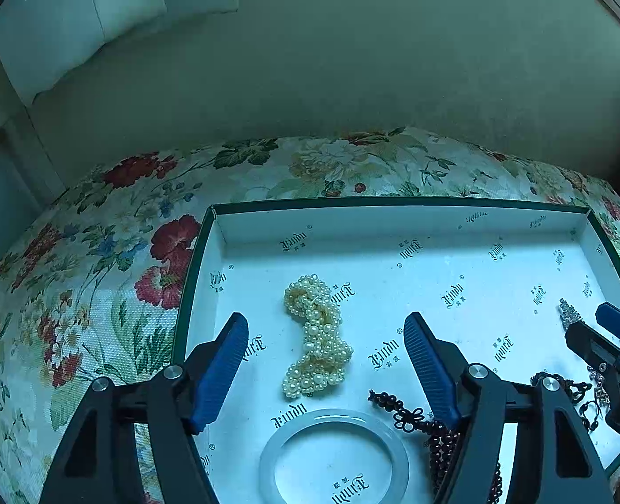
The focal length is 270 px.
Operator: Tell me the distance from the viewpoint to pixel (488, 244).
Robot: 17.2 cm.
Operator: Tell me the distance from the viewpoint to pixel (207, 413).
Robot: 6.9 cm.
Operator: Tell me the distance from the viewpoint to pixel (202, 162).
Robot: 27.6 cm.
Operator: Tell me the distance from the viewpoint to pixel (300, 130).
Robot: 32.7 cm.
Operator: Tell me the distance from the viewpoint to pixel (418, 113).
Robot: 31.6 cm.
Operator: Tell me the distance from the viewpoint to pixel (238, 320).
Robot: 10.9 cm.
